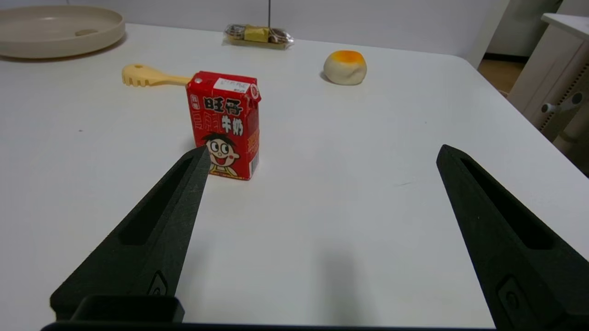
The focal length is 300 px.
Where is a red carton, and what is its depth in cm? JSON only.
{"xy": [223, 94], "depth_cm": 22.1}
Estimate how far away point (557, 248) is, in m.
0.078
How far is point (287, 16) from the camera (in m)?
0.588
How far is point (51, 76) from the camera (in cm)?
40.0
